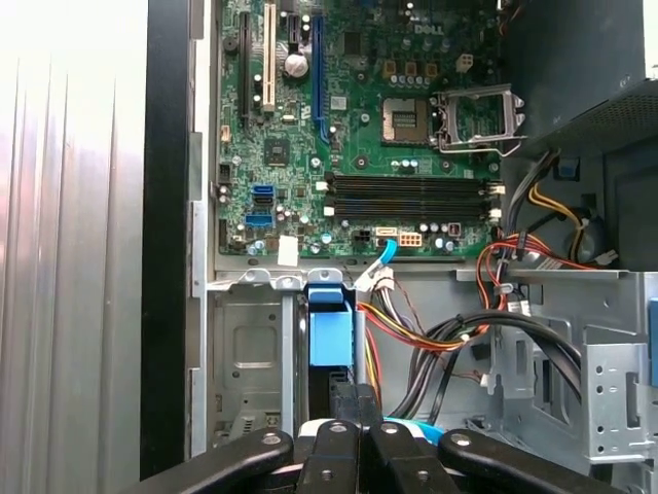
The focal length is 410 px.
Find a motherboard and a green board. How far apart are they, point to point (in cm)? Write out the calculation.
Motherboard: at (364, 126), depth ~ 34.7 cm
Green board: at (364, 43), depth ~ 35.0 cm
Offset in the image plane ~ 7.3 cm
Depth offset = 35.0 - 34.7 = 0.3 cm
Distance = sqrt(offset in the image plane**2 + depth offset**2) = sqrt(7.3**2 + 0.3**2) = 7.3 cm
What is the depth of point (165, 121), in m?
0.179
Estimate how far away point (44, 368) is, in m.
0.334
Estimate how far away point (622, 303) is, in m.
0.225
